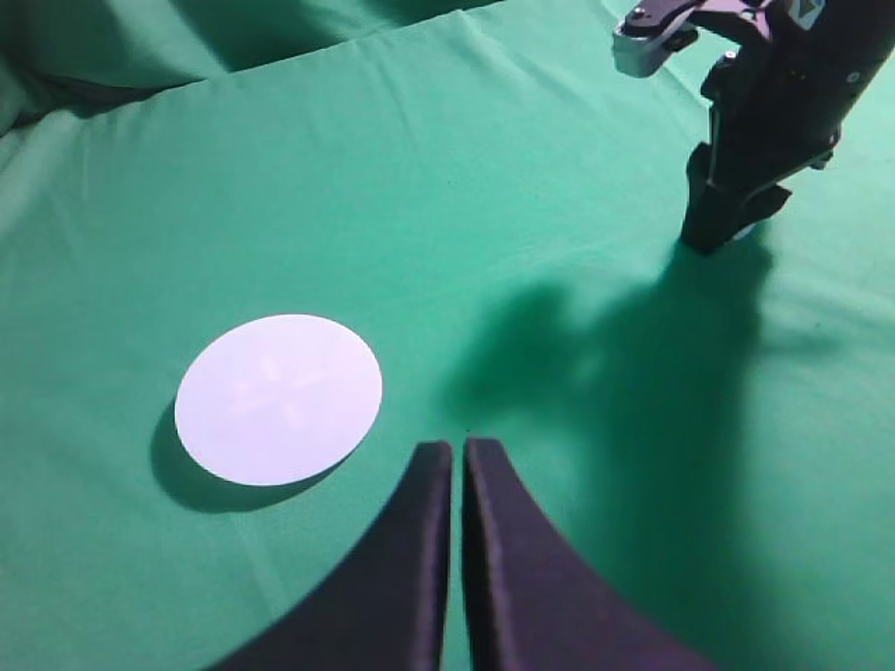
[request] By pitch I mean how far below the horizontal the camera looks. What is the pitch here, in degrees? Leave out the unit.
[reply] 51
